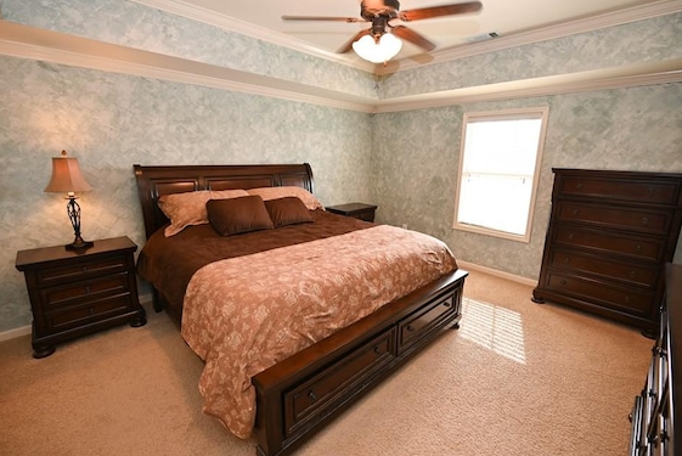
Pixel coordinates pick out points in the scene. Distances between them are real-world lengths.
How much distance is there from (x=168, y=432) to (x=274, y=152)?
293 cm

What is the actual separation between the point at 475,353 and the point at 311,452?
1.47 m

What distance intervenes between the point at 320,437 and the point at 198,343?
86 centimetres

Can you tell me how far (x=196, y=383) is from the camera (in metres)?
2.11

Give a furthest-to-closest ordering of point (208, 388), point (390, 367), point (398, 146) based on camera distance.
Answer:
1. point (398, 146)
2. point (390, 367)
3. point (208, 388)

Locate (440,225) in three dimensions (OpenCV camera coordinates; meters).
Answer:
(1.43, -0.04, 4.41)

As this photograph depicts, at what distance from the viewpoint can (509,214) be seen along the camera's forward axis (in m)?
3.78

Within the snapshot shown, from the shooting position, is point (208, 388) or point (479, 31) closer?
point (208, 388)

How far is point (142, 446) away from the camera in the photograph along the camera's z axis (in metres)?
1.68

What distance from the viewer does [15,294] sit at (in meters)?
2.54

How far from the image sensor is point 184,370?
2229mm

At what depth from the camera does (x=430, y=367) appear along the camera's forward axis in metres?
2.30

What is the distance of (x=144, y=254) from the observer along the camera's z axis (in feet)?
9.10

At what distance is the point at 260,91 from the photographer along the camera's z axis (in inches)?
139

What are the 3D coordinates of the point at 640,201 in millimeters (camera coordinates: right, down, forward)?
(2535, -231, 2574)

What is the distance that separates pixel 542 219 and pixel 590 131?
3.27 feet

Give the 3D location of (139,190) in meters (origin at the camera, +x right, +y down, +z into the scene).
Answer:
(-1.85, -0.35, 2.86)

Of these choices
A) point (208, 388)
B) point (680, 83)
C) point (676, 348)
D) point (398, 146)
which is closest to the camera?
point (676, 348)

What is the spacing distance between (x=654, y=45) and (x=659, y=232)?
1.49m

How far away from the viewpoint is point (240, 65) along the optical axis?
288 cm

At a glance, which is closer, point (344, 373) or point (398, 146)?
point (344, 373)

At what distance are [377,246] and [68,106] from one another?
2733mm

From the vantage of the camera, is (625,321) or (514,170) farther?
(514,170)
